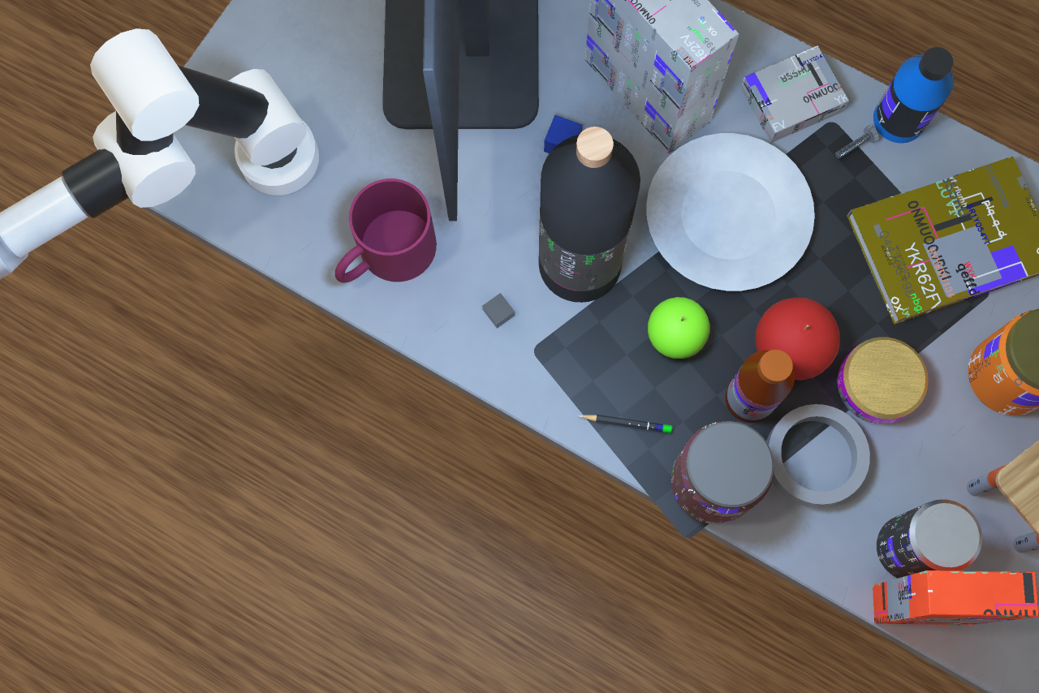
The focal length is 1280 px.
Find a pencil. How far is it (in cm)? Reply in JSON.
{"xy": [629, 423], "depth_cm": 130.1}
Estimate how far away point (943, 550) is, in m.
1.154
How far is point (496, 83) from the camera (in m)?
1.395
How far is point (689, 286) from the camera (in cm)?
134.5
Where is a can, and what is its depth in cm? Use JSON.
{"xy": [929, 539], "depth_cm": 115.7}
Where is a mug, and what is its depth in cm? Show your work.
Pixel: (390, 229)
Opposite edges: (384, 178), (386, 280)
Size in the image = √((386 − 384)² + (280 − 178)²) = 102 px
Physical size ≈ 10.6 cm
Distance from the camera = focal length × physical size / size in the image = 1280 × 10.6 / 102 = 133.0 cm
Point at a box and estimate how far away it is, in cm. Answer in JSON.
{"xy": [956, 598], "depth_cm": 108.6}
